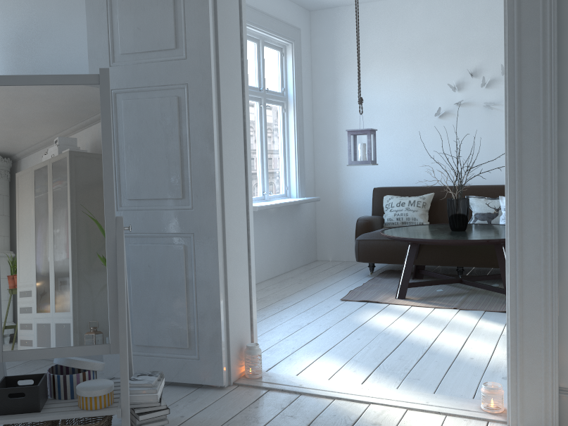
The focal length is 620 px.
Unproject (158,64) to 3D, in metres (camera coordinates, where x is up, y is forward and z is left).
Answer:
(0.72, 2.99, 0.61)

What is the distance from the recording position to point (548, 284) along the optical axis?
2416mm

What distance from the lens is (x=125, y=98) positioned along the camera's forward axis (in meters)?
3.06

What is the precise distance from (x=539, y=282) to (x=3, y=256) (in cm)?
207

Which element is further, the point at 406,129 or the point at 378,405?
the point at 406,129

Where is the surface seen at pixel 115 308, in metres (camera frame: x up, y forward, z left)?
(-0.38, 2.45, 0.67)

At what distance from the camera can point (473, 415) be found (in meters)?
2.64

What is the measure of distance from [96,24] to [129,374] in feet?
5.60

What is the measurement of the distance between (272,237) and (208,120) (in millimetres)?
3263

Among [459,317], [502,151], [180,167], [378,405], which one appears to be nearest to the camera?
[378,405]

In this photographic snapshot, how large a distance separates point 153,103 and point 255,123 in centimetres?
301

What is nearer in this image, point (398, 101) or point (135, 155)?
point (135, 155)

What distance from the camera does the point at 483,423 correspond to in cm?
259

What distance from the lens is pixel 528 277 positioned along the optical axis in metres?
2.44

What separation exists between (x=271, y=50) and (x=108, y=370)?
13.2ft

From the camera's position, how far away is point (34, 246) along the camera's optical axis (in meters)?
2.41

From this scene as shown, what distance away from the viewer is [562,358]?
2468 millimetres

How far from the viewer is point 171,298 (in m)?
3.07

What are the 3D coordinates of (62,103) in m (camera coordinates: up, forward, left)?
(0.44, 2.45, 0.88)

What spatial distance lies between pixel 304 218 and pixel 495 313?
2.80 meters

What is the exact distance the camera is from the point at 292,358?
139 inches

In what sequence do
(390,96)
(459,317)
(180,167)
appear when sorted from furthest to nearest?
(390,96)
(459,317)
(180,167)
